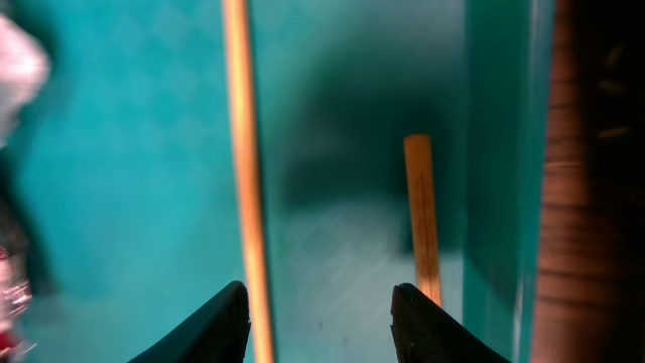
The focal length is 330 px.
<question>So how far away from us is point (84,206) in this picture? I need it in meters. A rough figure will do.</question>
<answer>Roughly 0.14 m</answer>
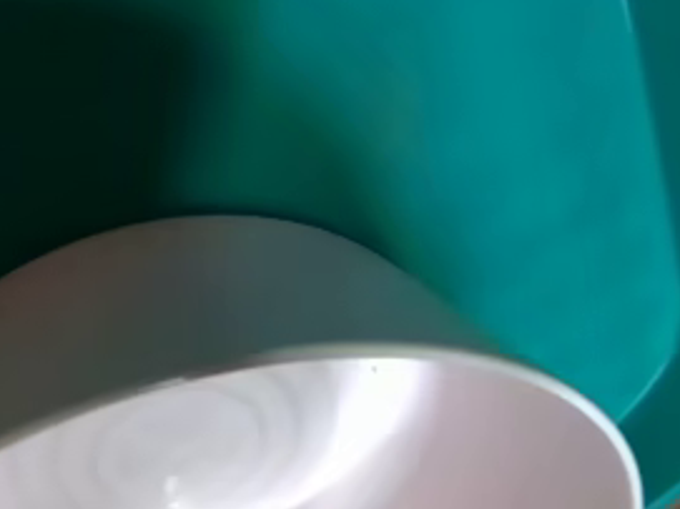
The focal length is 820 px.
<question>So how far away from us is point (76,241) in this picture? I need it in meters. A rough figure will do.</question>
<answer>Roughly 0.12 m</answer>
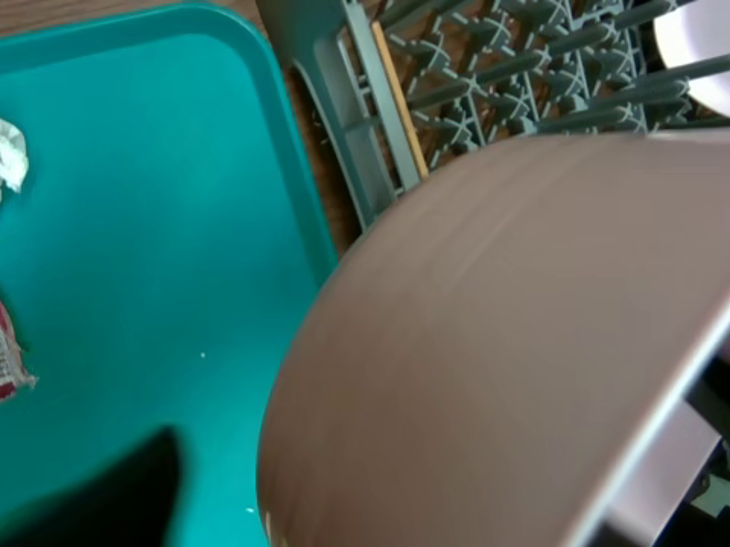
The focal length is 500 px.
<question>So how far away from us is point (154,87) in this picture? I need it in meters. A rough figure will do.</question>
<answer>Roughly 0.29 m</answer>
